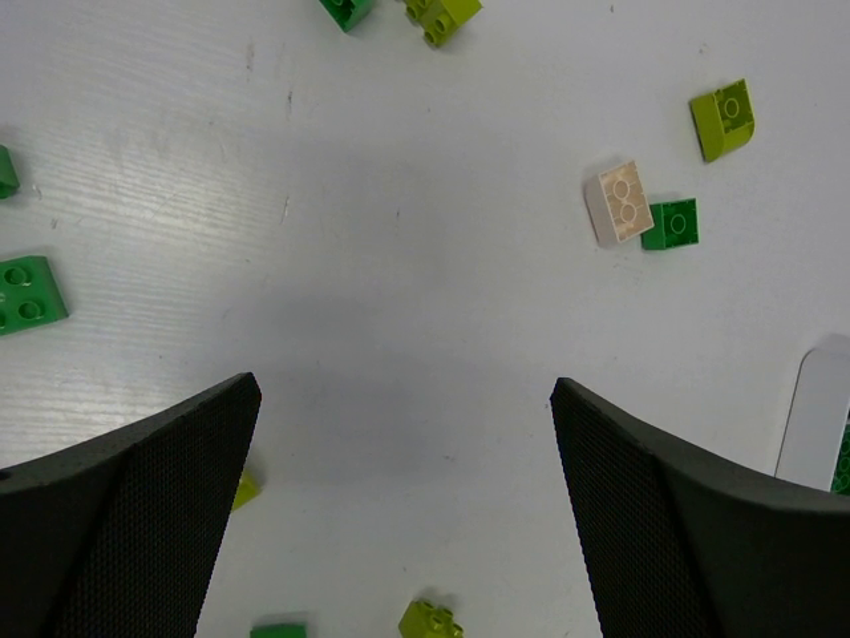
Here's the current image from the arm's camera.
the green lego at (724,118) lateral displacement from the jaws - right by 214 millimeters
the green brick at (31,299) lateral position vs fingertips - left by 174 millimeters
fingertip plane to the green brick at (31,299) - 74 millimeters
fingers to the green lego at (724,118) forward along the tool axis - 261 millimeters
